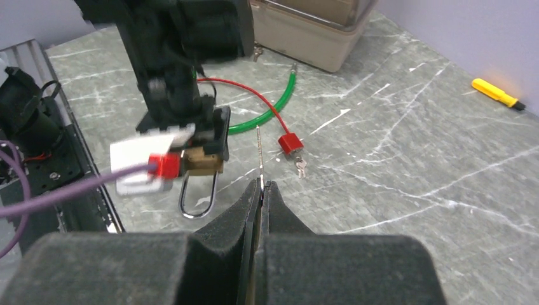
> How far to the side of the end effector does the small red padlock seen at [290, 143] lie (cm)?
Best guess: 3.1 centimeters right.
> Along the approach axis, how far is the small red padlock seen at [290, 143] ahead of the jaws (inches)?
8.7 inches.
